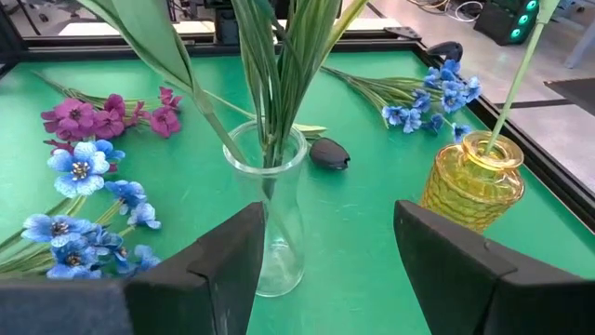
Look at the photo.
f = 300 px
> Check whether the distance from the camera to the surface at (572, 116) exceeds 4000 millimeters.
nope
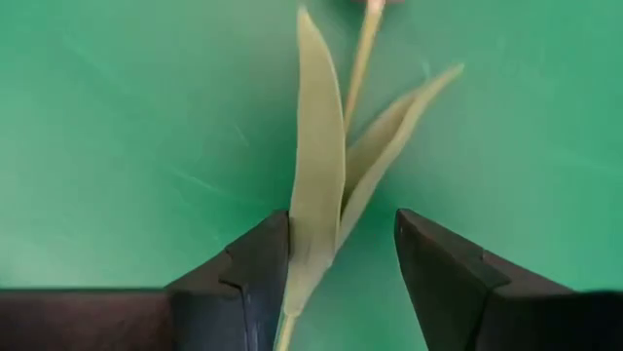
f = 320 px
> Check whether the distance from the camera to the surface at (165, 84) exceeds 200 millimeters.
nope
